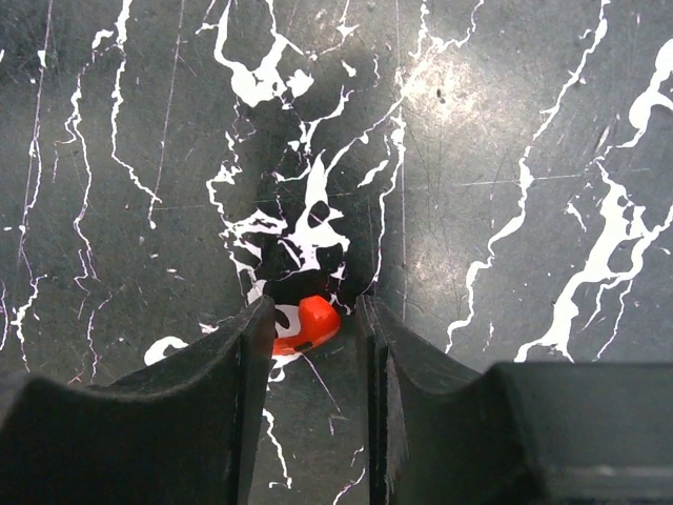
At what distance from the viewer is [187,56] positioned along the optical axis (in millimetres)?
124

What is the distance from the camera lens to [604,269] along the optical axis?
14.5 centimetres

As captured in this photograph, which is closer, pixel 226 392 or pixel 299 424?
pixel 226 392

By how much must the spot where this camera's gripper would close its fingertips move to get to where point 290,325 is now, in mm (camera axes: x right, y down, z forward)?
(-10, 9, 7)

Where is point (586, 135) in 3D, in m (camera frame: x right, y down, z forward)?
(0.078, -0.038, 0.128)

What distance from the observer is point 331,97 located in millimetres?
127

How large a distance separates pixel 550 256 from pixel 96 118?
158mm

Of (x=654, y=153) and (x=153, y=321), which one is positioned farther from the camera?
(x=153, y=321)

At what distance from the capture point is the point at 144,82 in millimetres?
127

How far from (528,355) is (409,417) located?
0.116 meters

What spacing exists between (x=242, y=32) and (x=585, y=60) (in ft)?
0.333

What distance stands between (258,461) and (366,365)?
0.311 feet

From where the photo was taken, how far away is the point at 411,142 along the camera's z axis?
131 mm

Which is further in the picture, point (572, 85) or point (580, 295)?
point (580, 295)

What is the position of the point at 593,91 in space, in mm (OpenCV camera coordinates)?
(77, -50, 124)

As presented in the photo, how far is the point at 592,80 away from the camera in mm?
123

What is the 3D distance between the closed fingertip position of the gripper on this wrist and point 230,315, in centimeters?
3.3

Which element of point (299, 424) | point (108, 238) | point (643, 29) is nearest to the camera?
point (643, 29)

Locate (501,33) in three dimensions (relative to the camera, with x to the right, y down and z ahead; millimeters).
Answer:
(48, -65, 119)

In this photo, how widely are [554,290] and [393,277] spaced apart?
5.8cm

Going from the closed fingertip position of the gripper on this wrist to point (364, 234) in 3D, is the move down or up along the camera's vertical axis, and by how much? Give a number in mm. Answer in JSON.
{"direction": "up", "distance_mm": 24}

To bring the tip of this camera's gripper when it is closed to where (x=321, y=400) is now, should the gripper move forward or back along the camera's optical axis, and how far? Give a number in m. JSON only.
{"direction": "forward", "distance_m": 0.020}

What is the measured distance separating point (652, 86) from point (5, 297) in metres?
0.234

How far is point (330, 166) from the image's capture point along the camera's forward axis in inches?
5.30

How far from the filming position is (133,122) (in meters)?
0.132

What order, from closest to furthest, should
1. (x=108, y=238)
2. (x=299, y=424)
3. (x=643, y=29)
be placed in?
(x=643, y=29) → (x=108, y=238) → (x=299, y=424)

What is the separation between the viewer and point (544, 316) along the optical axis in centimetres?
15.2
